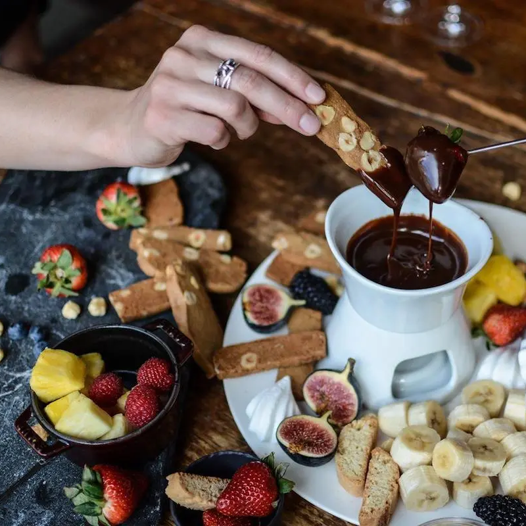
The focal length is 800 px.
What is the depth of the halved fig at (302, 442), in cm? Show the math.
Endpoints: (275, 437), (337, 437)
Real size ≈ 4.3 cm
Size in the image = 337 - 275 = 62 px
Distance = focal length * real size / size in the image = 800 * 4.3 / 62 = 55.5 cm
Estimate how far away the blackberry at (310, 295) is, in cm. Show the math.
Endpoints: (291, 279), (335, 306)
Real size ≈ 4.2 cm
Size in the image = sqrt((335 - 291)^2 + (306 - 279)^2) = 52 px
Distance = focal length * real size / size in the image = 800 * 4.2 / 52 = 64.6 cm
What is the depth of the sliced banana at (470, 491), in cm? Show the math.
Endpoints: (452, 491), (493, 491)
Real size ≈ 2.8 cm
Size in the image = 493 - 452 = 41 px
Distance = focal length * real size / size in the image = 800 * 2.8 / 41 = 54.6 cm
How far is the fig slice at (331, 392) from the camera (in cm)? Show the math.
Endpoints: (349, 358), (349, 423)
Real size ≈ 4.7 cm
Size in the image = 423 - 358 = 65 px
Distance = focal length * real size / size in the image = 800 * 4.7 / 65 = 57.8 cm
